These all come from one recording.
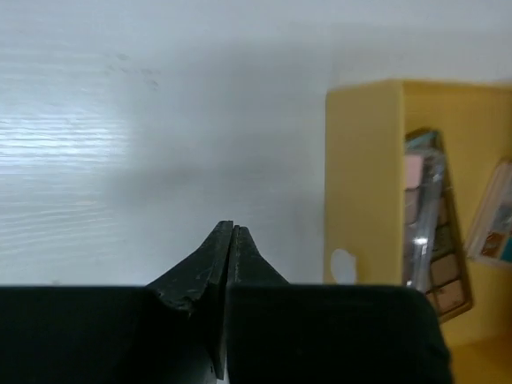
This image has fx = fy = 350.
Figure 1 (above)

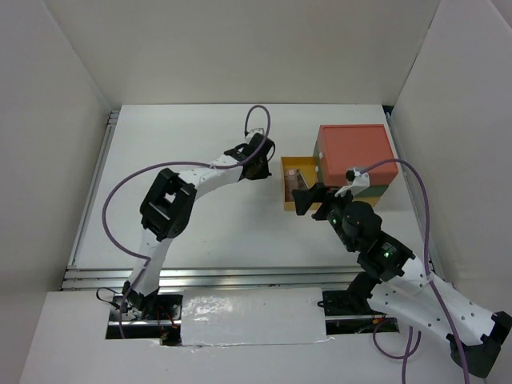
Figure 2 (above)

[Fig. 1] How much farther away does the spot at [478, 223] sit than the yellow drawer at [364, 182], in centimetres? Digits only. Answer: 7
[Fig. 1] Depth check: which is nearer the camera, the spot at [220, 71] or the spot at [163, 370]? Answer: spot at [163, 370]
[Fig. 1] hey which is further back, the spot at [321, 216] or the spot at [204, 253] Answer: spot at [321, 216]
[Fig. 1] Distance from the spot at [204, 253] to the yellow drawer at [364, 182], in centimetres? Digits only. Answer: 9
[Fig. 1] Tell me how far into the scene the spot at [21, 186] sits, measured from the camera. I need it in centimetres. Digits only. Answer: 16
